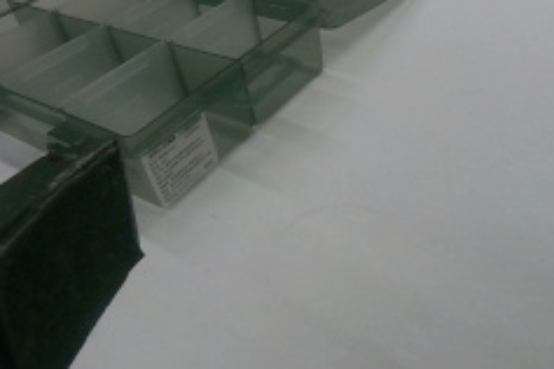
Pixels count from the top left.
the white label at [181, 159], width
(in cm) Return JSON.
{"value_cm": 3.4}

